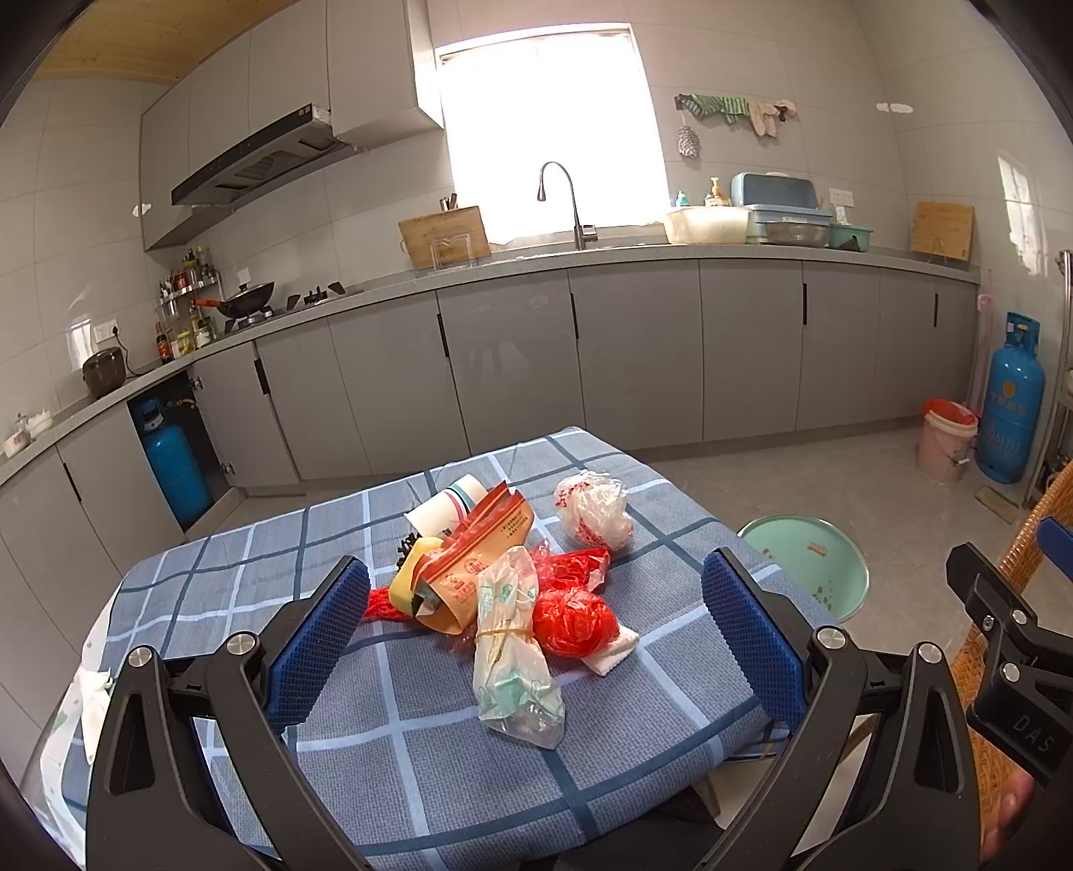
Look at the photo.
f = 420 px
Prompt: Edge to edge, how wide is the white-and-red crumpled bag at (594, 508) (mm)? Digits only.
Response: 73

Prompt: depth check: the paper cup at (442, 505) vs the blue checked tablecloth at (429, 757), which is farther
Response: paper cup

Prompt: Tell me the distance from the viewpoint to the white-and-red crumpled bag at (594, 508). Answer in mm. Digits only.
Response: 412

